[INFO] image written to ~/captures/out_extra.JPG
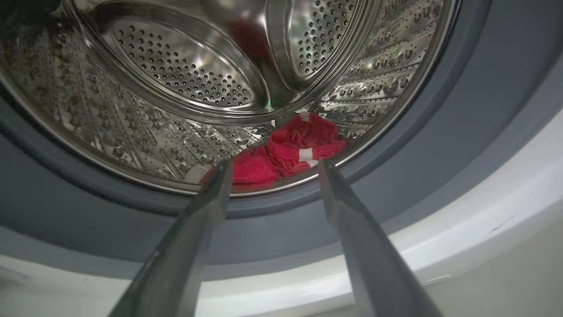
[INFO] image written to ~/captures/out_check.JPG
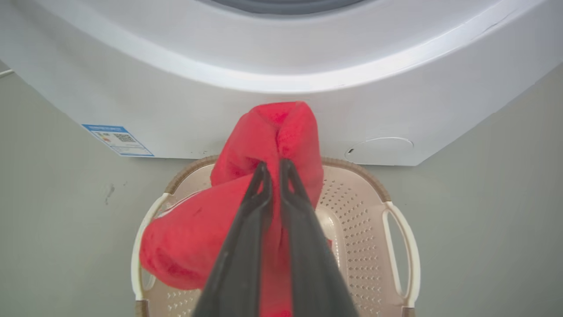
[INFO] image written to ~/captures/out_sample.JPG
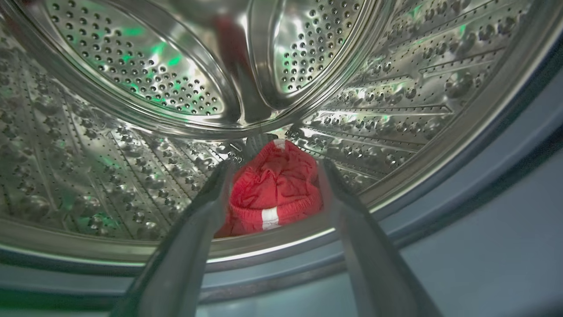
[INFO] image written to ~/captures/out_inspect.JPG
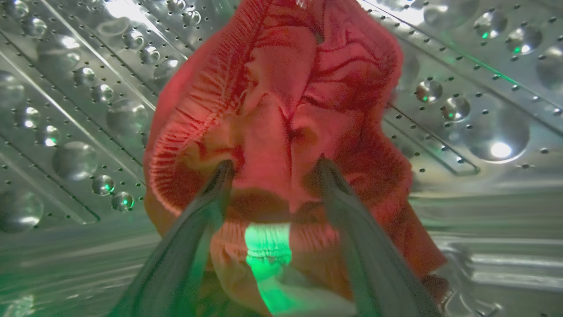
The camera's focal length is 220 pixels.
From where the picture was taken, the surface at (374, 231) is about 69 mm away.
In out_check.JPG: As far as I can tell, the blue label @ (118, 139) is 380 mm from the camera.
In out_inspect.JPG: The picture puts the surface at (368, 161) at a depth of 117 mm.
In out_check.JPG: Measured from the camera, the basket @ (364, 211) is 321 mm away.
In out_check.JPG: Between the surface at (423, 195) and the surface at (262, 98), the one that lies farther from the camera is the surface at (423, 195).
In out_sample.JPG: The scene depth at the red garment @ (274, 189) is 260 mm.
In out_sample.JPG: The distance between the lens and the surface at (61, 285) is 132 mm.
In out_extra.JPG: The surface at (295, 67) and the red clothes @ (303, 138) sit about 224 mm from each other.
